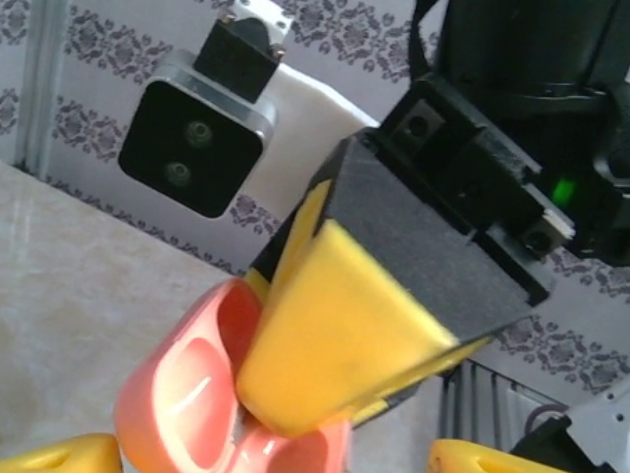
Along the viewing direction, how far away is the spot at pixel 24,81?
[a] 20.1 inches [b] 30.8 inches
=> b
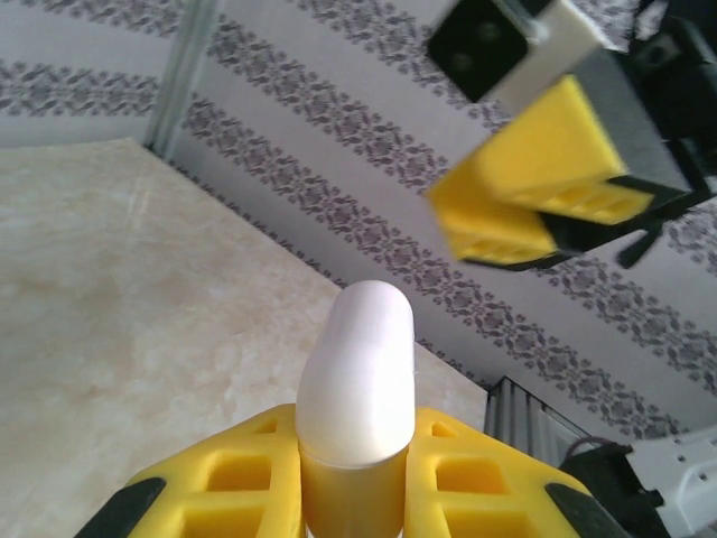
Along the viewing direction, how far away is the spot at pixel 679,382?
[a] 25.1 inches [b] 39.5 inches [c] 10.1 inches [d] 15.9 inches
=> a
